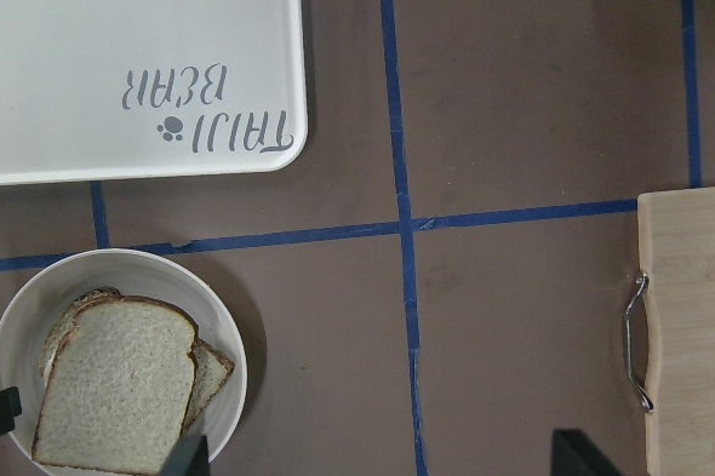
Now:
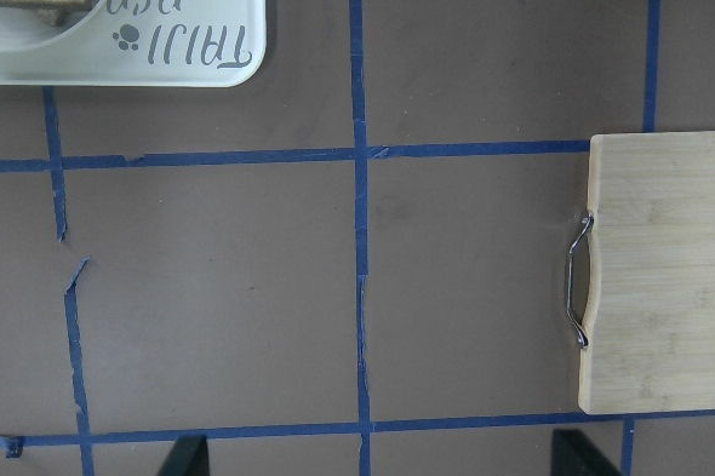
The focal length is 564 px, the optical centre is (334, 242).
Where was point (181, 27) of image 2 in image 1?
[223, 115]
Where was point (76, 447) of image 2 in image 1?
out of view
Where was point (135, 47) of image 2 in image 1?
[179, 138]
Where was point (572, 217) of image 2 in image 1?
[625, 278]
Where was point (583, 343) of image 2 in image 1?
[648, 407]
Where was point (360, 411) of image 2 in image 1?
out of view
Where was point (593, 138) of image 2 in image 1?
[640, 197]
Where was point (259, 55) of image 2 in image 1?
[301, 137]
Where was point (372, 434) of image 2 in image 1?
out of view
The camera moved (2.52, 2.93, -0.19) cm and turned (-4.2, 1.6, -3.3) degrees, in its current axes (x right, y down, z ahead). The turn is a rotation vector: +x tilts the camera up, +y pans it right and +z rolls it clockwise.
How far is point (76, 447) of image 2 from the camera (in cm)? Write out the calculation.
Match in image 1: out of view, so can't triangulate
Depth ≈ 48.8 cm
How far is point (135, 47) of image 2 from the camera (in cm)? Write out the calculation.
Match in image 1: (179, 138)
Lens distortion: small
With the camera's turn undone = (179, 138) rotated by (4.2, -1.6, 3.3) degrees = (167, 84)
Shift in y = 84 - 47 = 37 px
Pixels from centre = 84 - 242 = -158 px
Depth = (focal length * move down - pixels from centre * move ahead) / shift = (564 * 2.93 - (-158) * (-0.19)) / 37 = (1652.52 - 30.02) / 37 = 1622.5 / 37 = 43.9 cm
